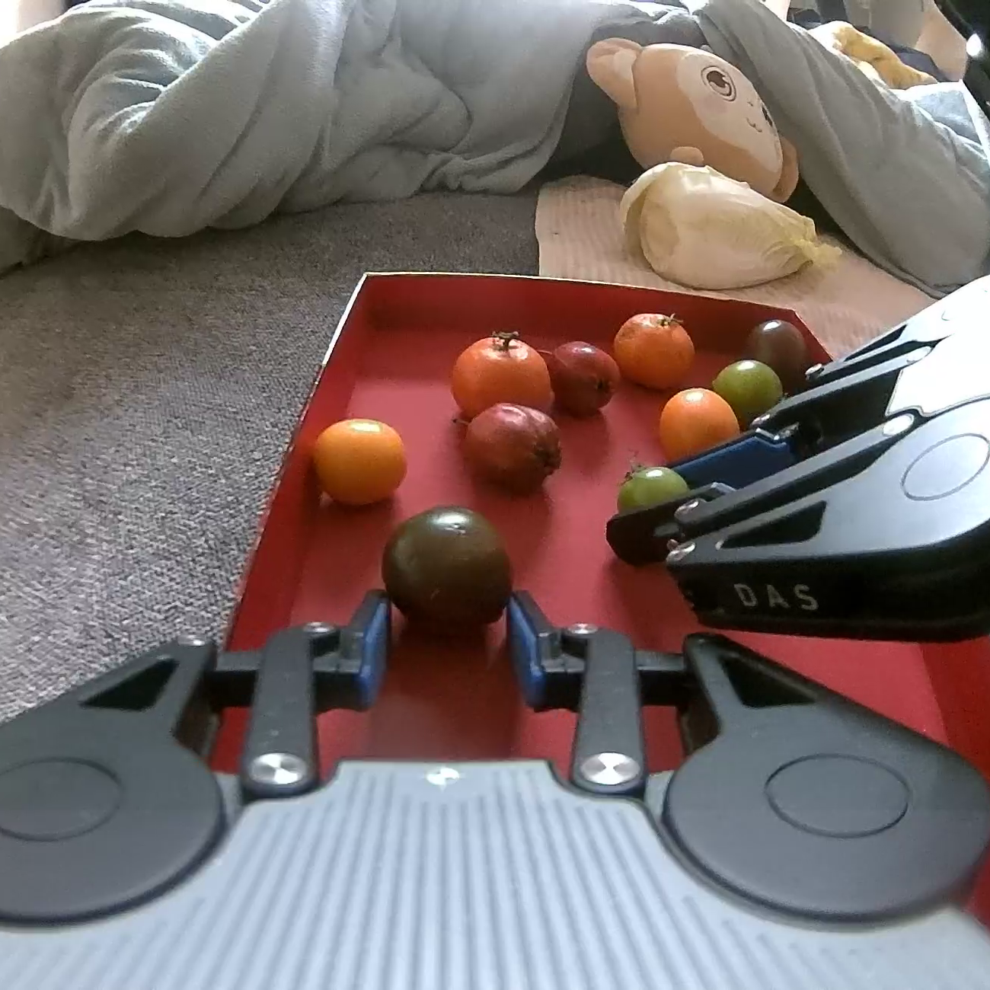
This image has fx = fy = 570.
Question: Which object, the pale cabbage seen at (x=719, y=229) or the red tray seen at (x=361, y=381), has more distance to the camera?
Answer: The pale cabbage.

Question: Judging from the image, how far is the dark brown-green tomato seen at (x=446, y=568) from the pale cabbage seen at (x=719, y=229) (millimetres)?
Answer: 300 millimetres.

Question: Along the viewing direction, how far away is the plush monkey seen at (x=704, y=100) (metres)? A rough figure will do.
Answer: 0.36 metres.

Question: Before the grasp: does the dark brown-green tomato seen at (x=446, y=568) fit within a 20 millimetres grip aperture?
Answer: No.

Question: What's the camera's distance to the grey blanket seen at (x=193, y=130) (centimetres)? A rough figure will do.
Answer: 30 centimetres.

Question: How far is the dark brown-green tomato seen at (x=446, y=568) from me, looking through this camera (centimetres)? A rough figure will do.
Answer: 14 centimetres.

